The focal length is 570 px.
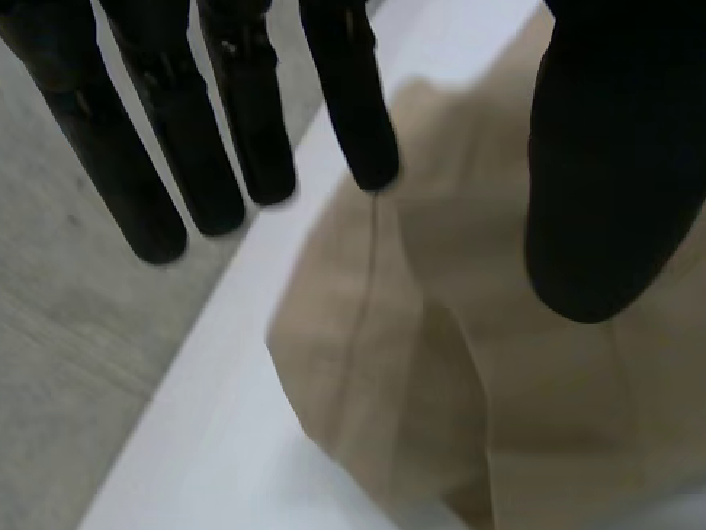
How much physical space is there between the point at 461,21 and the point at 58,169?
0.393 meters

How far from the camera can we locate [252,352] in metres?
0.413

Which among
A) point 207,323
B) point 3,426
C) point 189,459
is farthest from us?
point 207,323

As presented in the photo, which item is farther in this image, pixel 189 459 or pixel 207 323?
pixel 207 323

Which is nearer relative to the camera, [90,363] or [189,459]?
[189,459]

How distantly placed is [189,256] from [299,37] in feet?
1.123

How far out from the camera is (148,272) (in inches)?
22.34

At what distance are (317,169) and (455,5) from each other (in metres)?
0.198

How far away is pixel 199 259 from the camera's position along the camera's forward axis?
0.603 metres

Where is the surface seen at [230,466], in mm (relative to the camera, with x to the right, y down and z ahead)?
(-73, 120, 330)

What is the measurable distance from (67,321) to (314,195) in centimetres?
25.5

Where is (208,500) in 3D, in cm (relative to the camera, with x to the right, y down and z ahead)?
(-8.5, 13.8, 32.5)

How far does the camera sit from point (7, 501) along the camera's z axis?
453mm

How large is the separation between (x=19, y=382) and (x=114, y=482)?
0.120m

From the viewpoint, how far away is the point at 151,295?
0.564 metres

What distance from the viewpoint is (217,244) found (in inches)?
24.34

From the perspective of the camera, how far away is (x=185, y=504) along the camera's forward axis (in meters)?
0.346

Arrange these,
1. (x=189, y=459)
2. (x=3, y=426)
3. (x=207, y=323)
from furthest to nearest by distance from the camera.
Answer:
(x=207, y=323) → (x=3, y=426) → (x=189, y=459)

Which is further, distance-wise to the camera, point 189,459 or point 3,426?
point 3,426

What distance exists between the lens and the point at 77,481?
0.488 m

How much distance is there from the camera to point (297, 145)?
712mm

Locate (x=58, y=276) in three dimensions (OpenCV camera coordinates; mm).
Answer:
(-272, 11, 515)

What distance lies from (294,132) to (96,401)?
0.389 meters
